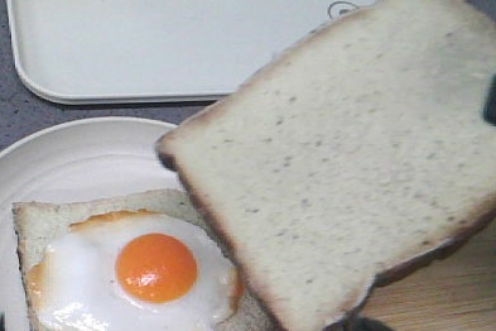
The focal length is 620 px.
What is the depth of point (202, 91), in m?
0.42
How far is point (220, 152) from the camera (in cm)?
24.3
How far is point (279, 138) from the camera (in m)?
0.24
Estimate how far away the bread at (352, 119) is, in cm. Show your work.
Physical size ≈ 10.1 cm
Edge pixels: (298, 41), (445, 252)
Size in pixels = √((445 - 298)² + (252 - 41)²) = 257 px
Depth = focal length × physical size / size in pixels = 620 × 10.1 / 257 = 24.4 cm
